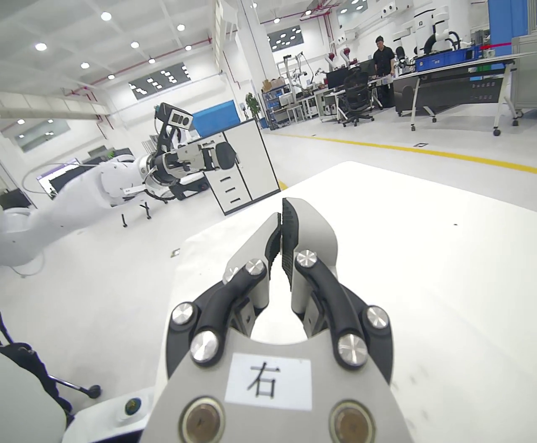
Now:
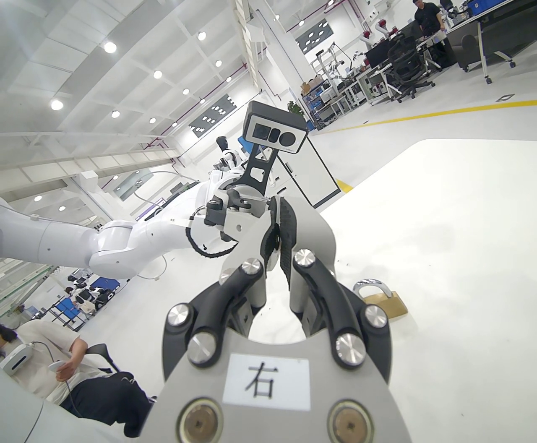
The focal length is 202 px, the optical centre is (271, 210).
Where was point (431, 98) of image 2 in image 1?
[367, 130]
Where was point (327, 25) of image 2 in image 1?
[300, 32]
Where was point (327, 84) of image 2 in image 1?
[287, 89]
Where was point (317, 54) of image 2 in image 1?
[284, 57]
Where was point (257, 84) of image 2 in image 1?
[219, 64]
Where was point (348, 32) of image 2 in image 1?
[317, 47]
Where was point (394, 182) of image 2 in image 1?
[322, 188]
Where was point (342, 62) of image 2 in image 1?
[305, 73]
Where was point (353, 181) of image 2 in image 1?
[292, 184]
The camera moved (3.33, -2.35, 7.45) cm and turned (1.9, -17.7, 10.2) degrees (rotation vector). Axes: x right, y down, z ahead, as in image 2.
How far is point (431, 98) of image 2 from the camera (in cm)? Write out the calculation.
Same point in image 1: (367, 130)
Lens distortion: too large to triangulate
Estimated depth ≈ 284.9 cm
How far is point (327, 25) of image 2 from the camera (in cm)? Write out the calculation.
Same point in image 1: (300, 32)
Lens distortion: too large to triangulate
Estimated depth ≈ 527.6 cm
